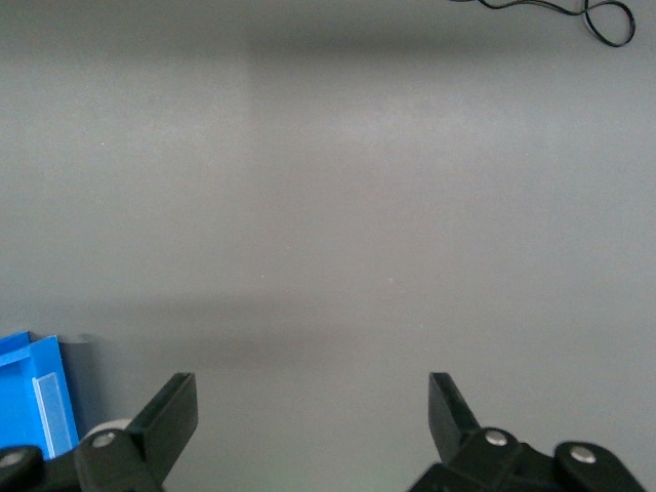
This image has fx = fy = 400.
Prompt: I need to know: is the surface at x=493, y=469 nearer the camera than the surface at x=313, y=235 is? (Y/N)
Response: Y

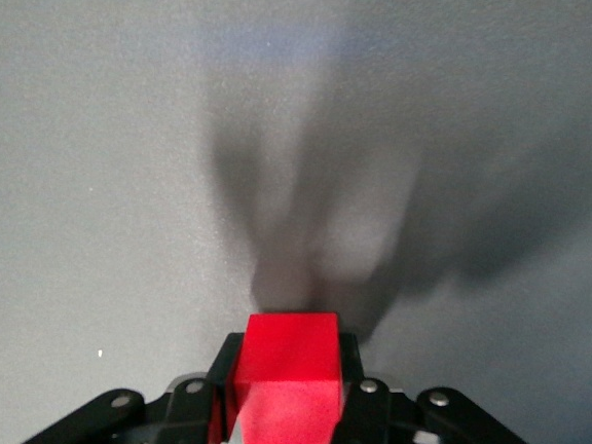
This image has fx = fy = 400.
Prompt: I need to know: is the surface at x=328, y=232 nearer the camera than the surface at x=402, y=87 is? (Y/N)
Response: N

